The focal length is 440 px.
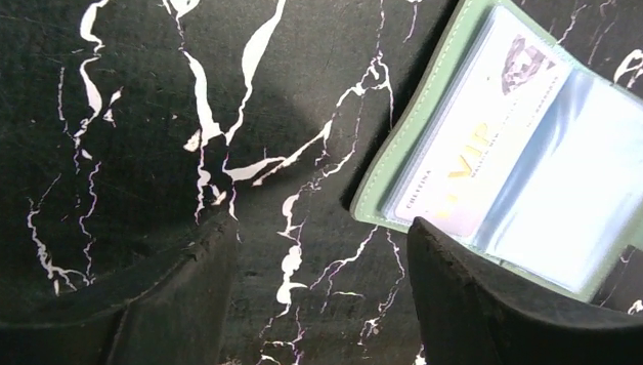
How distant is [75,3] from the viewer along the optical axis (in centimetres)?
11.8

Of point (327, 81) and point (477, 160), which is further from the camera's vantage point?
point (477, 160)

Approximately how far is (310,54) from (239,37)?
2.5cm

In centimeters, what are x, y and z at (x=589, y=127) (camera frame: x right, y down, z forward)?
(12.4, -2.5, 20.2)

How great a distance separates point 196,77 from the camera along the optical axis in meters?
0.138

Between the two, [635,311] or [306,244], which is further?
[635,311]

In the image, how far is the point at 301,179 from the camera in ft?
0.556

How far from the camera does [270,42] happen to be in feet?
0.468

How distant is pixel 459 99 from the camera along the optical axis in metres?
0.171

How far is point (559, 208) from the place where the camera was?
21.6 cm

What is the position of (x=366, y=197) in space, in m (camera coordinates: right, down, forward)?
(0.018, 0.006, 0.180)

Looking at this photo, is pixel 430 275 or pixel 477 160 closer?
pixel 430 275

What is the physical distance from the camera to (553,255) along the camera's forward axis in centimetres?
22.2

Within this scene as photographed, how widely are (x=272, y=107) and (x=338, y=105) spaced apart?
25 millimetres

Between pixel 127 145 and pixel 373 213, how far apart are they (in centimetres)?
9.7

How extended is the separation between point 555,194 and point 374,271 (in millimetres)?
97

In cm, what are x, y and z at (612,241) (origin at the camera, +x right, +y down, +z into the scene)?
(15.0, 3.0, 22.5)

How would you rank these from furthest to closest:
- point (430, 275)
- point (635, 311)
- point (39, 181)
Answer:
point (635, 311), point (39, 181), point (430, 275)

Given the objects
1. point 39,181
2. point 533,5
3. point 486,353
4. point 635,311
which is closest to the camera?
point 486,353

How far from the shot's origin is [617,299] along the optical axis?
32.2 centimetres

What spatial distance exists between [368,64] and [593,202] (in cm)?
14.1

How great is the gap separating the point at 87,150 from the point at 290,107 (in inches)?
2.59

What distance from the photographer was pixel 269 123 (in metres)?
0.155
